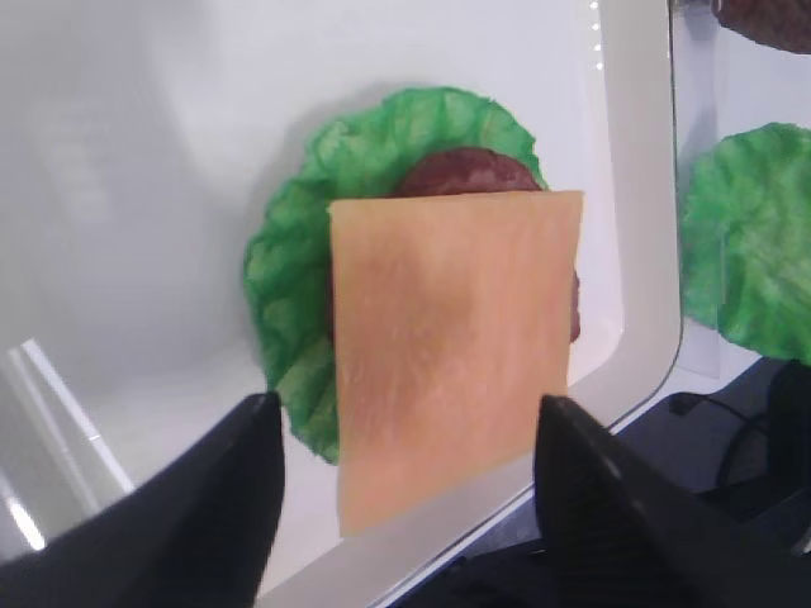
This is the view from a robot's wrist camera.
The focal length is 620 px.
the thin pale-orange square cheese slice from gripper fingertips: 4.5 cm
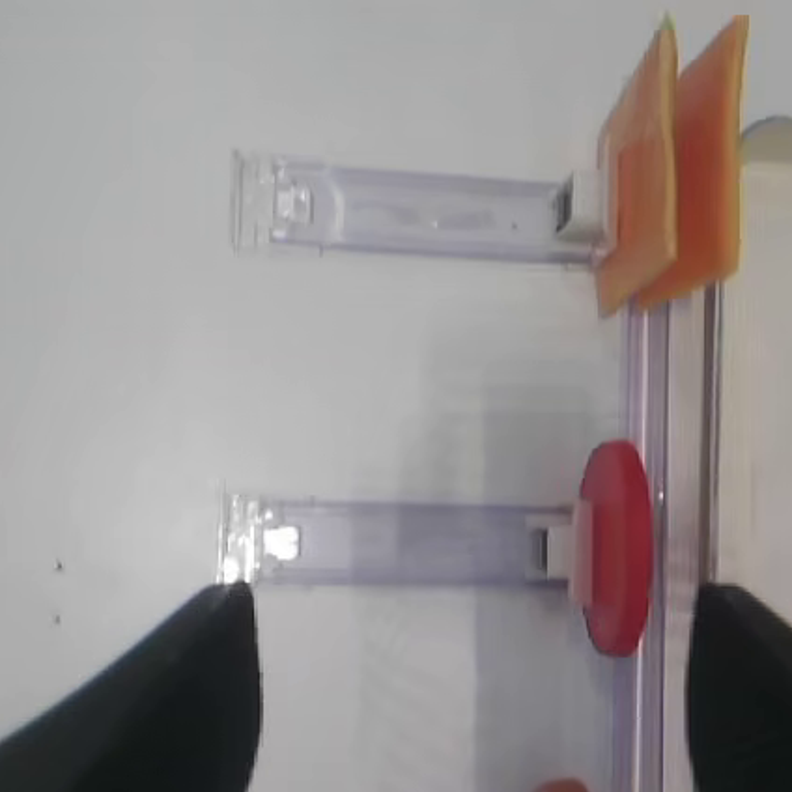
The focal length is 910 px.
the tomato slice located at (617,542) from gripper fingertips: 20.5 cm
